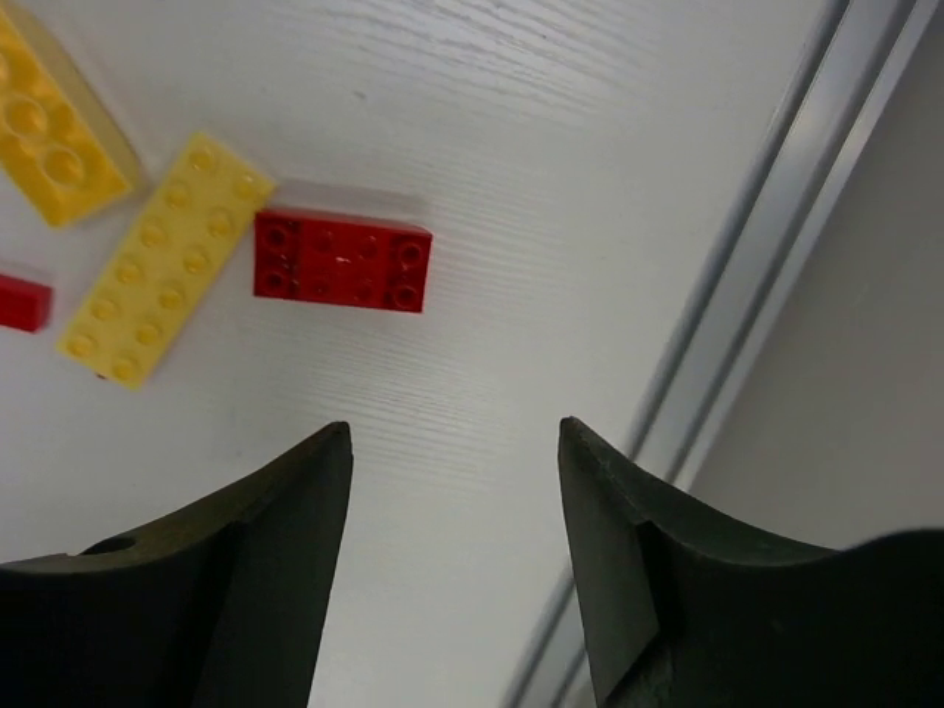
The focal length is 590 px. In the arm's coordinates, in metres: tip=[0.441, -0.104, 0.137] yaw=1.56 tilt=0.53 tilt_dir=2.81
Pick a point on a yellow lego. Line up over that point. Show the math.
Yellow lego: pixel (188, 229)
Spot straight below the gripper: (417, 314)
Offset right in the picture ≈ -0.080 m
Offset up in the picture ≈ 0.041 m
Picture right, in the arm's axes = (cos(yaw), sin(yaw)) = (cos(1.56), sin(1.56)) = (0.011, 1.000)
Picture up, in the arm's axes = (-sin(yaw), cos(yaw)) = (-1.000, 0.011)
Move = offset right * picture right + offset up * picture up = -0.080 * (0.011, 1.000) + 0.041 * (-1.000, 0.011) = (-0.042, -0.080) m
Goal = tip + move = (0.441, -0.104) + (-0.042, -0.080) = (0.399, -0.184) m
Distance to move = sqrt((-0.042)^2 + (-0.080)^2) = 0.090 m
Lined up before moving (within 0.02 m)? 0.090 >= 0.02, so no
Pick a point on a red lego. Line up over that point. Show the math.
Red lego: pixel (316, 257)
Spot straight below the gripper: (417, 314)
Offset right in the picture ≈ -0.037 m
Offset up in the picture ≈ 0.031 m
Picture right, in the arm's axes = (cos(yaw), sin(yaw)) = (cos(1.56), sin(1.56)) = (0.011, 1.000)
Picture up, in the arm's axes = (-sin(yaw), cos(yaw)) = (-1.000, 0.011)
Move = offset right * picture right + offset up * picture up = -0.037 * (0.011, 1.000) + 0.031 * (-1.000, 0.011) = (-0.031, -0.037) m
Goal = tip + move = (0.441, -0.104) + (-0.031, -0.037) = (0.410, -0.141) m
Distance to move = sqrt((-0.031)^2 + (-0.037)^2) = 0.048 m
Lined up before moving (within 0.02 m)? 0.048 >= 0.02, so no
